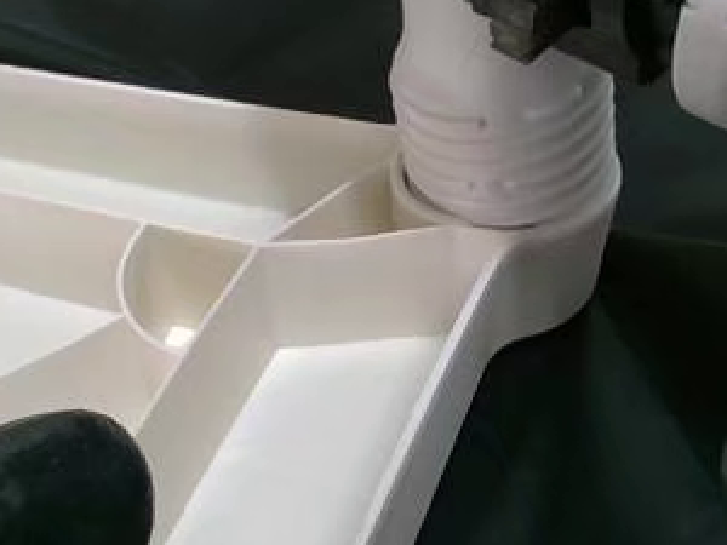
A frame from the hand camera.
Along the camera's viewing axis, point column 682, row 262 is 292mm out.
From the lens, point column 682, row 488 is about 233mm away.
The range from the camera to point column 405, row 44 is 216mm.
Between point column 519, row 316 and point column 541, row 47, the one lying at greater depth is point column 519, row 316.
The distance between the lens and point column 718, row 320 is 275mm.
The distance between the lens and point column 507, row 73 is 204mm.
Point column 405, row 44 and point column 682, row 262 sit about 122mm from each other.
